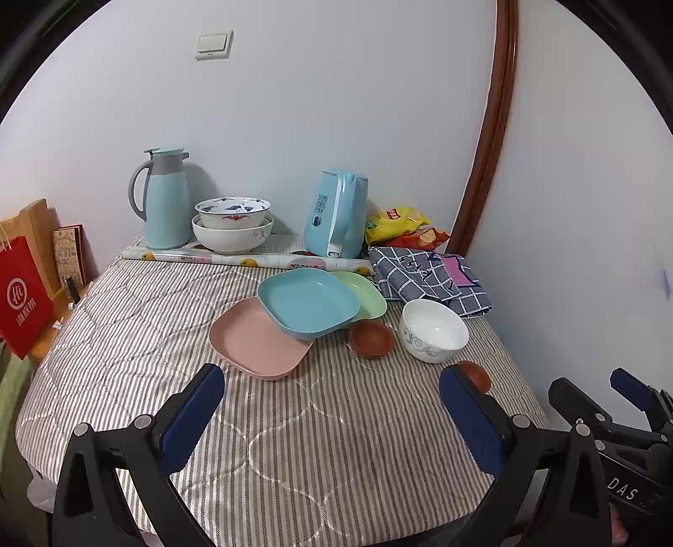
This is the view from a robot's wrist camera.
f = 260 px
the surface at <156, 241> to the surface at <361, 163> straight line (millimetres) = 561
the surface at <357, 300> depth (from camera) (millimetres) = 401
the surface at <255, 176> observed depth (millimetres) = 606
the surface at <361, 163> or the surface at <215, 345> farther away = surface at <361, 163>
